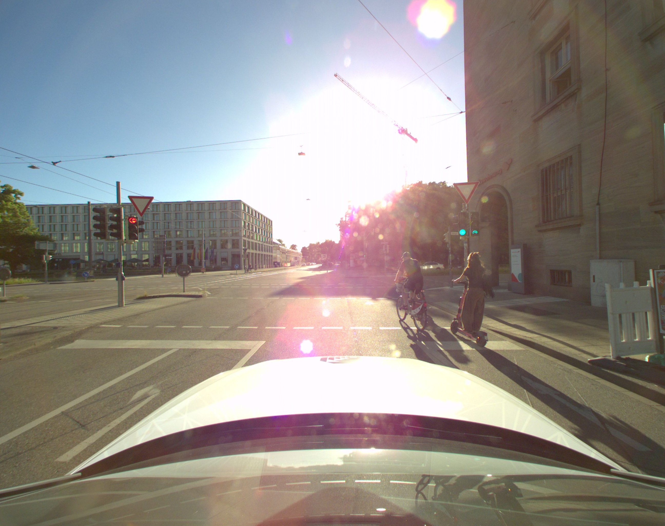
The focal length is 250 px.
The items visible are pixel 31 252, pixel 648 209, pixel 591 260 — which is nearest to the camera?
pixel 648 209

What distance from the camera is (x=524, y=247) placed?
9553mm

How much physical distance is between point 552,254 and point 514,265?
58.3 inches

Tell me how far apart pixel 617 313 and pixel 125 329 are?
30.6 feet

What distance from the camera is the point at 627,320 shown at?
345 cm

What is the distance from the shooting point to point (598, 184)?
23.3ft

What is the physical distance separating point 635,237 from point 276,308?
10.2 meters

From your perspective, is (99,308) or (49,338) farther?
(99,308)

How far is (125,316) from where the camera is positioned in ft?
24.0

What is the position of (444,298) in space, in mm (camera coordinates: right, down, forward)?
(4453, 1516, 10297)

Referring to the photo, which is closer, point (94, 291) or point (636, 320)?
point (636, 320)

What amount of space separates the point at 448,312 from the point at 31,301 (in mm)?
18056

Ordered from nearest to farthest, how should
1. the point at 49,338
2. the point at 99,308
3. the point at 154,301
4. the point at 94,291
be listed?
the point at 49,338, the point at 99,308, the point at 154,301, the point at 94,291

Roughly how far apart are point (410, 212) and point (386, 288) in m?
31.6

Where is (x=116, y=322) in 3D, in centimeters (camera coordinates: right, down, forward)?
(-588, 161, 663)

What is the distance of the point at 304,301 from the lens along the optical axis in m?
10.2

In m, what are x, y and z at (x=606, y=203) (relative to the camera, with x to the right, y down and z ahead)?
(7.47, -1.60, 6.90)

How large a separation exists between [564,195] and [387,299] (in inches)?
274

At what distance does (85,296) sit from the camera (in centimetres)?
1346

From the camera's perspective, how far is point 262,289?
14.8 m

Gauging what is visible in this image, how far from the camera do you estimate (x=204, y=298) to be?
10992 millimetres

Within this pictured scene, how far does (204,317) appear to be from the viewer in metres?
7.21

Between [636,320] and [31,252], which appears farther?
[31,252]
